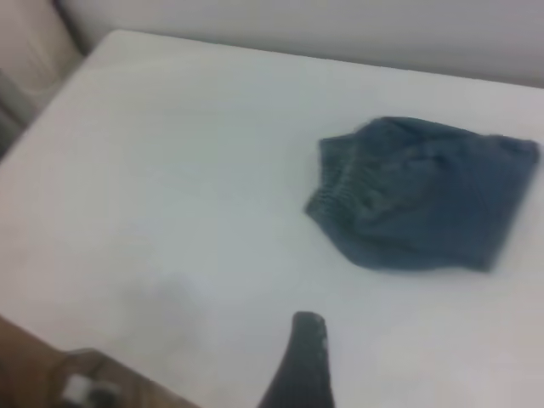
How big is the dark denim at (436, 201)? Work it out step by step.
Real size ≈ 23.5 cm
Endpoints: (320, 179), (513, 216)
Apparent size = √((513 - 320)² + (216 - 179)²) = 197 px
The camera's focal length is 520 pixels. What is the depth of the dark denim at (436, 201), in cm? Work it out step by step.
Distance from the camera = focal length × real size / apparent size = 520 × 23.5 / 197 = 62.0 cm
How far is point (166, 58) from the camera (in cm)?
102.4
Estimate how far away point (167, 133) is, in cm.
90.9
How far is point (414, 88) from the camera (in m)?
0.781
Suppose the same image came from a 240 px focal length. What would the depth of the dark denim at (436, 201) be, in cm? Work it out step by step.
Distance from the camera = focal length × real size / apparent size = 240 × 23.5 / 197 = 28.6 cm
